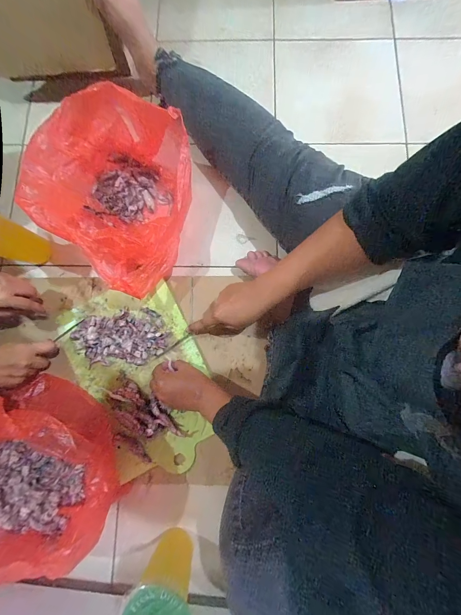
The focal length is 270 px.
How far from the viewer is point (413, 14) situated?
0.748 m

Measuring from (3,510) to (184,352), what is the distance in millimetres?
375

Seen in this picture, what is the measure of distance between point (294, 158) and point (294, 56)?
0.471 metres

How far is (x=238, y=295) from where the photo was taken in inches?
17.87

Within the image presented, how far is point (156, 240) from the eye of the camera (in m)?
0.500

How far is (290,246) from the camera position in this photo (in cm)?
49.8

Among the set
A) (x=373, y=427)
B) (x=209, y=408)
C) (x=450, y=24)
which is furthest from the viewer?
(x=450, y=24)

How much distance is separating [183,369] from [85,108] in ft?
1.608

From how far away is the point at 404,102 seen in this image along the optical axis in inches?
32.81

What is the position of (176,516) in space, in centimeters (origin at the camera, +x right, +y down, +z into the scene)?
(-9.9, 38.6, 49.6)

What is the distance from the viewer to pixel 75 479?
1.473 ft

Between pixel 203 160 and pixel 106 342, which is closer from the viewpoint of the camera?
pixel 106 342

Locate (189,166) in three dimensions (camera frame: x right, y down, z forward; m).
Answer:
(-0.079, -0.271, 0.518)

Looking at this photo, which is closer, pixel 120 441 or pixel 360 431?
pixel 360 431

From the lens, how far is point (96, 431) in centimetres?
49.4

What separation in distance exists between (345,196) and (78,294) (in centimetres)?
54.8

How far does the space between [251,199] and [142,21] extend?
45.3cm

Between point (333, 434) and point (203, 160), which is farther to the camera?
point (203, 160)

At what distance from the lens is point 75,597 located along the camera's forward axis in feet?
1.410

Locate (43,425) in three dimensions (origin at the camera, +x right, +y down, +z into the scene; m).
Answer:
(-0.261, 0.163, 0.374)

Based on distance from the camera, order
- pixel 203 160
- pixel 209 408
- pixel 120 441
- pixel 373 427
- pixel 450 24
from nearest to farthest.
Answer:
1. pixel 373 427
2. pixel 209 408
3. pixel 120 441
4. pixel 203 160
5. pixel 450 24

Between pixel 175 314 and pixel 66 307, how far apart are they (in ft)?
0.771

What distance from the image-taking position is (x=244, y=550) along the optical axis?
32.5 centimetres
